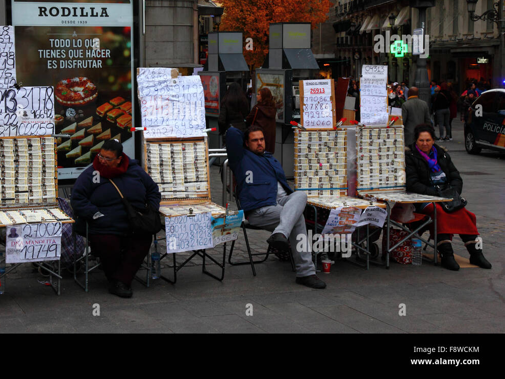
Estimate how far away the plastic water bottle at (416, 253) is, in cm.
783.6
